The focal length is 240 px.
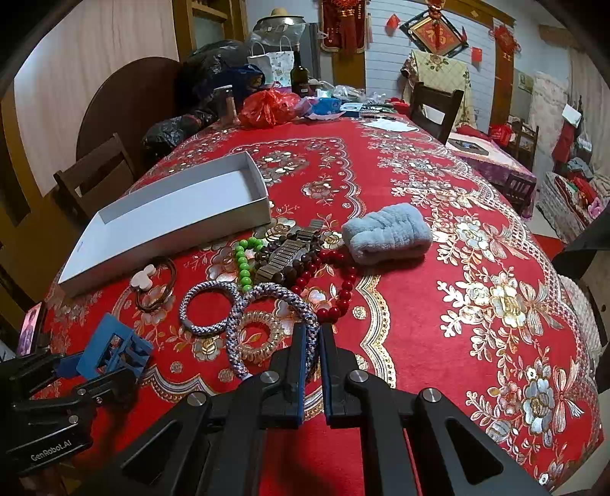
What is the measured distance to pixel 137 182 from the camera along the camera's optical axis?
0.49 metres

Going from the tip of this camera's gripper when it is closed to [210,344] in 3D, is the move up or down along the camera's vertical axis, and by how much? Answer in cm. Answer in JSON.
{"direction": "down", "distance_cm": 2.2}

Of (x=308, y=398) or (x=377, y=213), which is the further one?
(x=377, y=213)

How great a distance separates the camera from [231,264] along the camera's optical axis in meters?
0.23

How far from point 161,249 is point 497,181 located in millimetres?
2134

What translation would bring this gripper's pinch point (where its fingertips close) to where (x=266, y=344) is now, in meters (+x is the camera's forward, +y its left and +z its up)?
(0.033, 0.030, -0.016)

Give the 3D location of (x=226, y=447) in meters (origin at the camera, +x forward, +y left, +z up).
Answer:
(0.046, 0.021, -0.046)

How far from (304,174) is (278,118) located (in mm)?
466

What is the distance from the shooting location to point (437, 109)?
0.62 m

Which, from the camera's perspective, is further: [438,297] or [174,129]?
[174,129]

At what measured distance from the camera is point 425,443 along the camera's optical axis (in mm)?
50

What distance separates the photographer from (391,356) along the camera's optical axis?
154 mm

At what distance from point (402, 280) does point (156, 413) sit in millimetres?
237

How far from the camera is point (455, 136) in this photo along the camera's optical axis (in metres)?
1.65

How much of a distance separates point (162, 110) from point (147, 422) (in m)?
1.56

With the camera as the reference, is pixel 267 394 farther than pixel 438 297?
No

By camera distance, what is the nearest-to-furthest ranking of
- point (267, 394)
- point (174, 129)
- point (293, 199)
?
point (267, 394) < point (293, 199) < point (174, 129)

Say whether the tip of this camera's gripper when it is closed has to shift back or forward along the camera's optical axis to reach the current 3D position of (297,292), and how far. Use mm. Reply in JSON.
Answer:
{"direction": "forward", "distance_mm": 64}

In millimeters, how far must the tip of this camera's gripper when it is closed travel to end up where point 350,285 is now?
74

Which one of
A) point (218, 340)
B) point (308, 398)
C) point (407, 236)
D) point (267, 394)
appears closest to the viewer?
point (267, 394)

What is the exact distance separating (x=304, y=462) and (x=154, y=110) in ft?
5.22

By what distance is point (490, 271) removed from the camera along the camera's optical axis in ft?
0.64

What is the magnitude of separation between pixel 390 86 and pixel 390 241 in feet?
9.61

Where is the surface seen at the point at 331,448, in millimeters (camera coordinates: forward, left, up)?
(115, -15, -110)

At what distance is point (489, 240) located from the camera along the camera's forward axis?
0.23 meters

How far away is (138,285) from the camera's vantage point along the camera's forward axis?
0.21 metres

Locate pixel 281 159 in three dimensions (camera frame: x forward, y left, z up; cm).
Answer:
(42.1, 4.9, 21.8)
